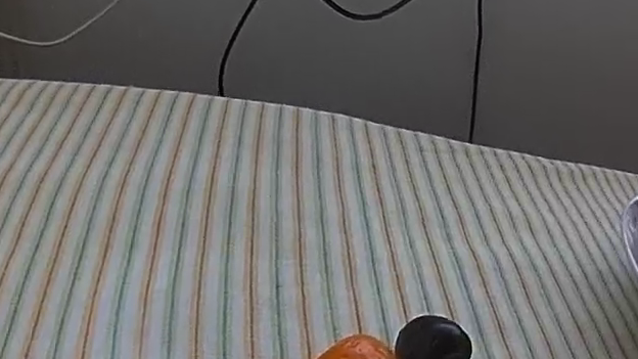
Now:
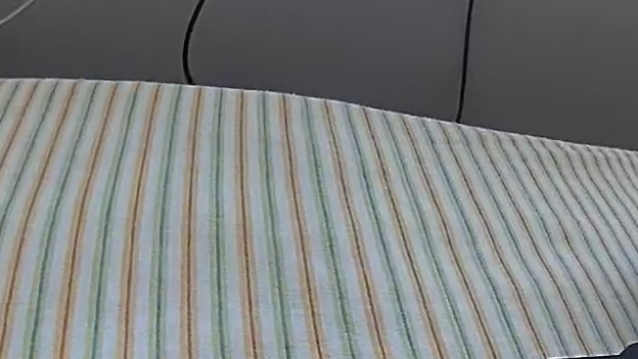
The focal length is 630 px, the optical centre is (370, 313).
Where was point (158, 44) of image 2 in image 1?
[197, 67]
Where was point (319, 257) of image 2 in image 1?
[312, 225]
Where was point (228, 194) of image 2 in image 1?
[243, 177]
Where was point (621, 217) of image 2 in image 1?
[585, 217]
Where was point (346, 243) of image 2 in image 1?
[335, 218]
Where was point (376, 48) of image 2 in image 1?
[392, 81]
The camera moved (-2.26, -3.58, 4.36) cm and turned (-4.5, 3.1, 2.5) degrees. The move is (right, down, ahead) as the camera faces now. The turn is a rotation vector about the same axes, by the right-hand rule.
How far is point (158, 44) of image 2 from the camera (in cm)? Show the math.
Same point in image 1: (197, 67)
Lens distortion: too large to triangulate
Depth by eye ≈ 40.6 cm
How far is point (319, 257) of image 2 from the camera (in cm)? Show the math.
Same point in image 1: (312, 225)
Lens distortion: small
Without the rotation = (312, 225) rotated by (4.5, -3.1, -2.5) degrees = (271, 177)
Parallax in y = 177 - 257 = -80 px
Pixels from centre = 177 - 313 = -136 px
Depth = (focal length × move down - pixels from centre × move ahead) / parallax = (630 × (-3.58) - (-136) × 4.36) / (-80) = (-2255.4 - (-592.96)) / (-80) = -1662.44 / (-80) = 20.8 cm
